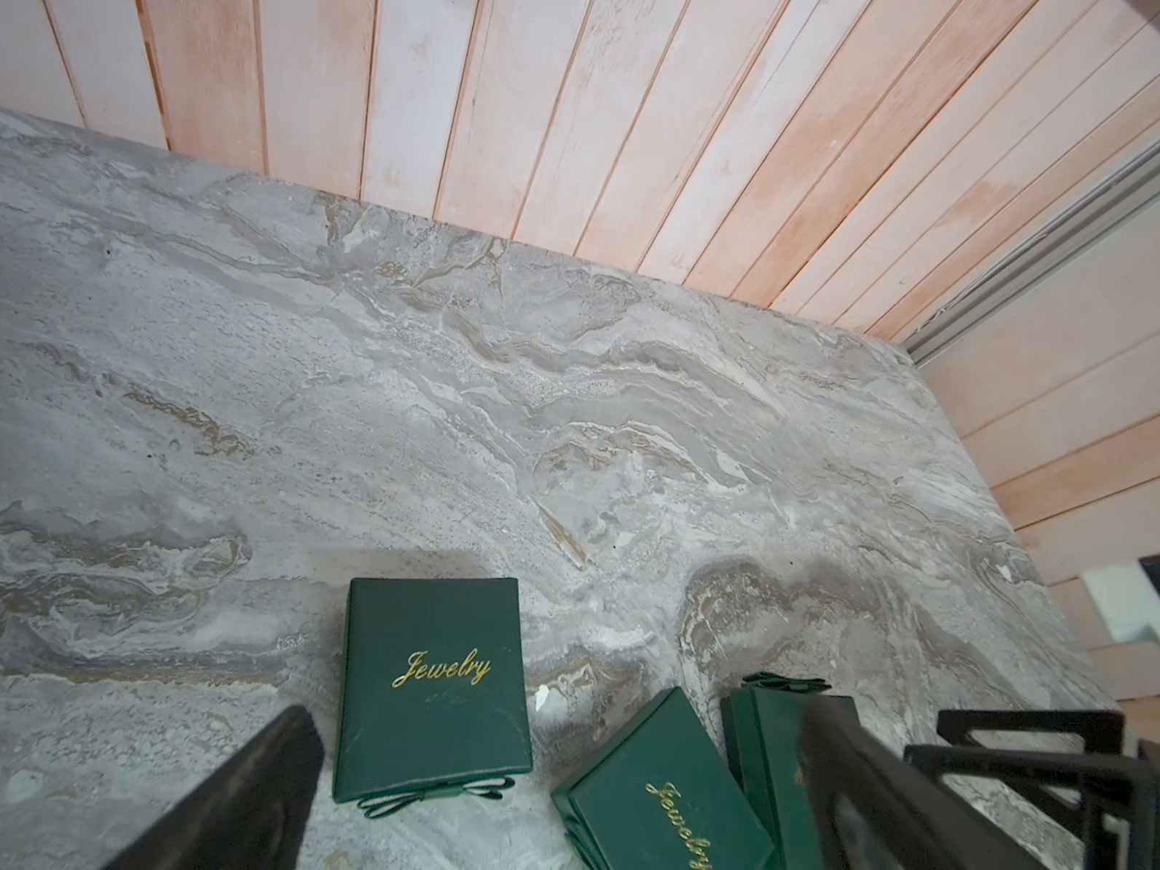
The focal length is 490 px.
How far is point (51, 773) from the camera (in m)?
0.188
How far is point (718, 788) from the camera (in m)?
0.253
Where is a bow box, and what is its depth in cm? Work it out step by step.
Position in the image: (432, 723)
Opposite edges: (342, 698), (525, 697)
Span in pixels = sqrt((525 - 342)^2 + (698 - 697)^2) = 183 px
True span ≈ 8.2 cm
Depth = focal length * true span / span in pixels = 490 * 8.2 / 183 = 22.0 cm
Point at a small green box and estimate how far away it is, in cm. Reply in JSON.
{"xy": [760, 714], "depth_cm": 28.1}
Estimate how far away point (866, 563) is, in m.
0.435
